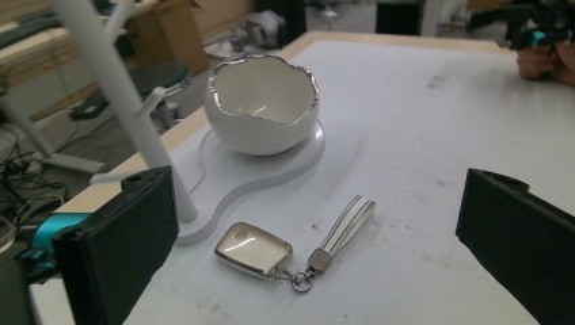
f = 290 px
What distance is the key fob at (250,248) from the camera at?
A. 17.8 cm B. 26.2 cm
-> B
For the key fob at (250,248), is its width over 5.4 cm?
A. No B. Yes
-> A
